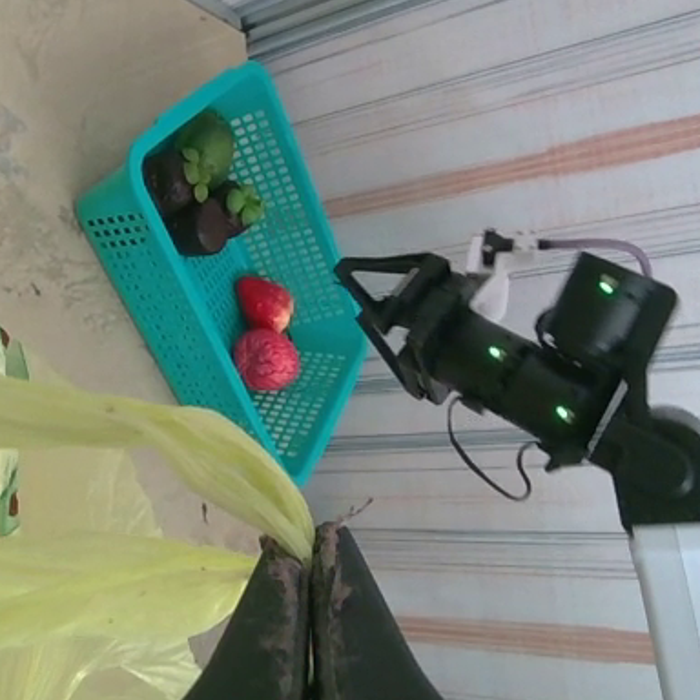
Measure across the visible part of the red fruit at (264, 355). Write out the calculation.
Real size ≈ 6.9 cm
Opposite edges: (252, 330), (281, 388)
Size in pixels = √((281 − 252)² + (388 − 330)²) = 65 px
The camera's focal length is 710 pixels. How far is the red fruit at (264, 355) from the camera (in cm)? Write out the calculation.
Depth = focal length × real size / size in pixels = 710 × 6.9 / 65 = 75.4 cm
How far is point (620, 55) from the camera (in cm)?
74.1
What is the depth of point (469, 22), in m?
0.814
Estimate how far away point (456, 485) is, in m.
0.836
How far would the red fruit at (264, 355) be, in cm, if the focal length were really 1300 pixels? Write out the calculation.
Depth = focal length × real size / size in pixels = 1300 × 6.9 / 65 = 138.0 cm
